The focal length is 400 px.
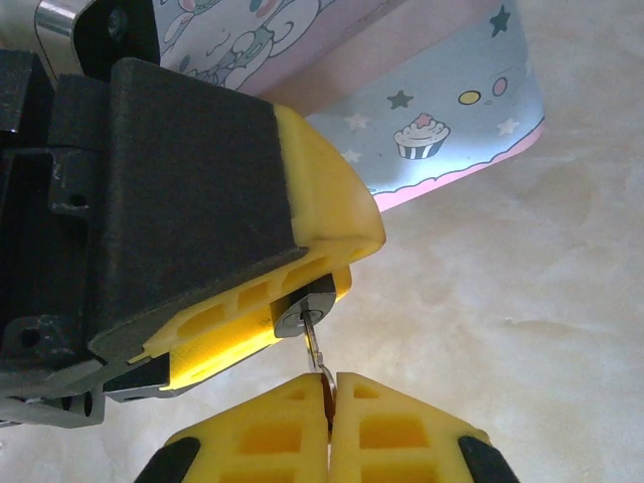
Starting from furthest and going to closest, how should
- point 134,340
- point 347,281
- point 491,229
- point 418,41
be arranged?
point 491,229
point 347,281
point 418,41
point 134,340

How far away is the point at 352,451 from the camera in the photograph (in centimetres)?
6.1

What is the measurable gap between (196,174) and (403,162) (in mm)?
79

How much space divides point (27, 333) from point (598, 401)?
142mm

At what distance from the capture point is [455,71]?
104mm

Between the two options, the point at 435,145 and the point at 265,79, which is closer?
the point at 265,79

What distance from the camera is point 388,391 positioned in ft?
0.262

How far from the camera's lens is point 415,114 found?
0.377 ft

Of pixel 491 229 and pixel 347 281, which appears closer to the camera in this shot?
pixel 347 281

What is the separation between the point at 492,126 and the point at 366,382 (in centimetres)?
8.7

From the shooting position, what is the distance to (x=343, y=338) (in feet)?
0.526

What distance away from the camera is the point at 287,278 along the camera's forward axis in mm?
83

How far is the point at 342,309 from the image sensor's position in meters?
0.165

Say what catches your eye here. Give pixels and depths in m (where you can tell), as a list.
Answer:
- key (314, 347)
- padlock (300, 319): 0.107 m

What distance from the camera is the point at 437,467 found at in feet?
0.189

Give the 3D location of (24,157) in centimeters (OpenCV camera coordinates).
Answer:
(-5.6, -1.7, 7.3)

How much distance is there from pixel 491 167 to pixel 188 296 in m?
0.139

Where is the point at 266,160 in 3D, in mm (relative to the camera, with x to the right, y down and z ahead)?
(-11, -17, 79)
